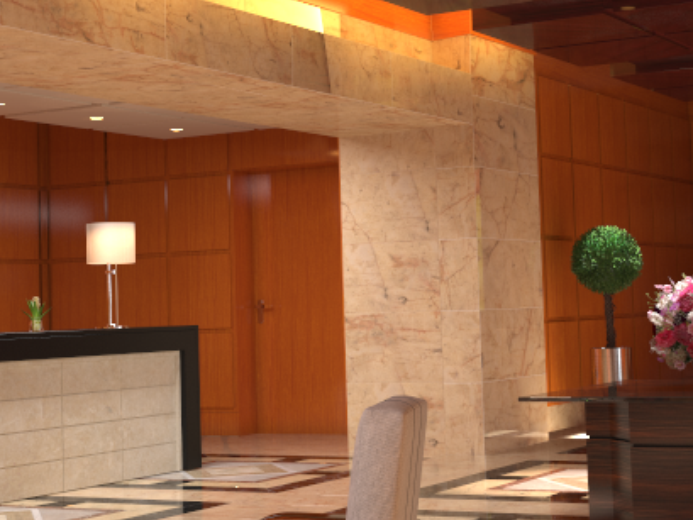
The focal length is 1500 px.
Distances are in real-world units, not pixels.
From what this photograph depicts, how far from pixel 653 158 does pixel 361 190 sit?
18.1 ft

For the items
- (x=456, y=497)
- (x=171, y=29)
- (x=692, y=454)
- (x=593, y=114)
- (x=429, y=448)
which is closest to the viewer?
(x=692, y=454)

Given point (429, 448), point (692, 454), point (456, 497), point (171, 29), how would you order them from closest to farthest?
point (692, 454), point (171, 29), point (456, 497), point (429, 448)

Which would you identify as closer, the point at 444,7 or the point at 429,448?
the point at 444,7

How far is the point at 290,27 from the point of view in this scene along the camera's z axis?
1008cm

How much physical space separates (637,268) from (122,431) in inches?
210

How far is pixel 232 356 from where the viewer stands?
15263 millimetres

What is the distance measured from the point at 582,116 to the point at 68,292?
581cm

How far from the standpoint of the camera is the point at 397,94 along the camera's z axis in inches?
446

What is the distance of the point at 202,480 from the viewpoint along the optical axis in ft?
37.2

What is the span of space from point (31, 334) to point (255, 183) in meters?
5.35

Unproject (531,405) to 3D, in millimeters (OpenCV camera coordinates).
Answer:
(1626, 1278, 13191)

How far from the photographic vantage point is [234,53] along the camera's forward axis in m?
9.50

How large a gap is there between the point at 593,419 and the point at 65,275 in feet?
30.7

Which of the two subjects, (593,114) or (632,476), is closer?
(632,476)

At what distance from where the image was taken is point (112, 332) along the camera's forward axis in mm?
11285

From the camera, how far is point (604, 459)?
26.6ft

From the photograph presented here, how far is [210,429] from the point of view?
1541cm

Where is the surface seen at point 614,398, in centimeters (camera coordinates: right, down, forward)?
(135, 70, 752)

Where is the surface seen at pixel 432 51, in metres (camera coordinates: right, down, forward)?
(0.73, -1.77, 12.64)

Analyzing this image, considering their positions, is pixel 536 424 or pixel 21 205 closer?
pixel 536 424

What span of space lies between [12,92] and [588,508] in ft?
17.6

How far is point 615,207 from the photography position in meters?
16.1
